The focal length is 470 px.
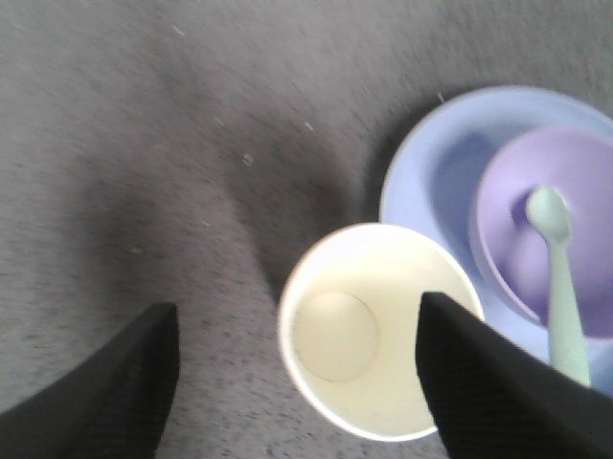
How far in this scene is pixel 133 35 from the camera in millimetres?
374

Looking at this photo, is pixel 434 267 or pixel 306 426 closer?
pixel 434 267

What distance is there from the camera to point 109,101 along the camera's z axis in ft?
1.166

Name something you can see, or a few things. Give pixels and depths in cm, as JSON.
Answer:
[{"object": "cup", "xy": [380, 330], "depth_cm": 31.5}]

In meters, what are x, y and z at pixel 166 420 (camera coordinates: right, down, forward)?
(-0.028, 0.045, 0.102)

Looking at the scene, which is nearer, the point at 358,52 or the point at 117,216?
the point at 117,216

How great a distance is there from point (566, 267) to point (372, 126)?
163mm

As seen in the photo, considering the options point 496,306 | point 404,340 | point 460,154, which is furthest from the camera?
point 460,154

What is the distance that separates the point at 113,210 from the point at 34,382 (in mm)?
117

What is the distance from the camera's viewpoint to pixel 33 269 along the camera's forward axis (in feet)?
1.035

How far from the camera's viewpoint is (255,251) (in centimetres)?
33.0

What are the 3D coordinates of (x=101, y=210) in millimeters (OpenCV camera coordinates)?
(-136, 0, 330)

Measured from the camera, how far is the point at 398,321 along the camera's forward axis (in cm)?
28.6

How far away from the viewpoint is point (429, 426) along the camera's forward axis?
7.64 inches

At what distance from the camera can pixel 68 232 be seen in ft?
1.064

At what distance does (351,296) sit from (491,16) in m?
0.270

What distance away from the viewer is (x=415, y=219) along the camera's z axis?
1.108 ft

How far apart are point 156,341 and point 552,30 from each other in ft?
1.426
